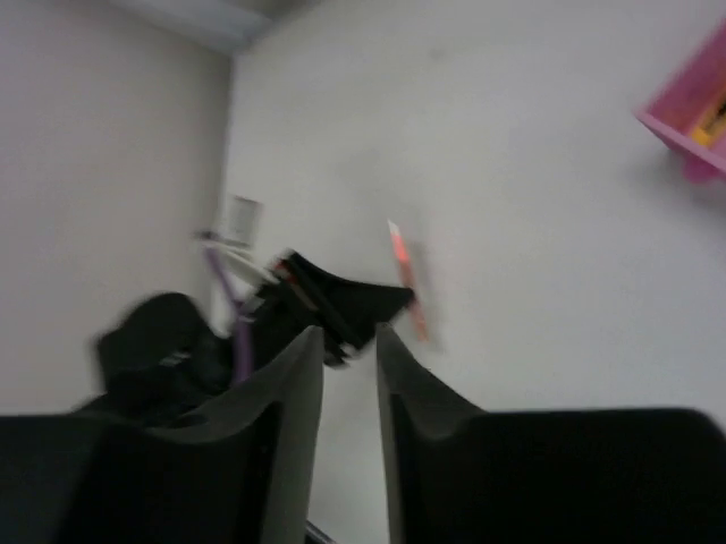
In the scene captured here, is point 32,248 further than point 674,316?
Yes

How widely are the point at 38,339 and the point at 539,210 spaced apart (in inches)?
28.27

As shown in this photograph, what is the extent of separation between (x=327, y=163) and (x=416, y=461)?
570 millimetres

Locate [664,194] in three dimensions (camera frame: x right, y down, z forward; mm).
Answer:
(206, -56, 306)

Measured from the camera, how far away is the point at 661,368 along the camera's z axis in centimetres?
30.1

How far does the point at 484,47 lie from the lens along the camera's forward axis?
42.1 centimetres

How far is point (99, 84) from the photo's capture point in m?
0.71

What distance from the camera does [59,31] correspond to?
67.5 cm

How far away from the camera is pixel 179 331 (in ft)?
0.88

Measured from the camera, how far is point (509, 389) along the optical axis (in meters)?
0.38

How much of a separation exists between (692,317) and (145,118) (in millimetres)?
812

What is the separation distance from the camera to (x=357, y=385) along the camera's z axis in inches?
20.48

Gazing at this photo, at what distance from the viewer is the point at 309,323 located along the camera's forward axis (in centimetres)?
34.4

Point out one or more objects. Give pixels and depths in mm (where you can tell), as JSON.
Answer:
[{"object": "pen", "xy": [406, 281]}, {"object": "pink box", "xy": [690, 113], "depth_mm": 279}]

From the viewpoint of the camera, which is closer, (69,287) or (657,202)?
(657,202)

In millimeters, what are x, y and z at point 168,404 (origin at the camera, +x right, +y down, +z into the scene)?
(-127, 83, 287)

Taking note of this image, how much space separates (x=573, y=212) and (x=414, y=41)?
272 millimetres
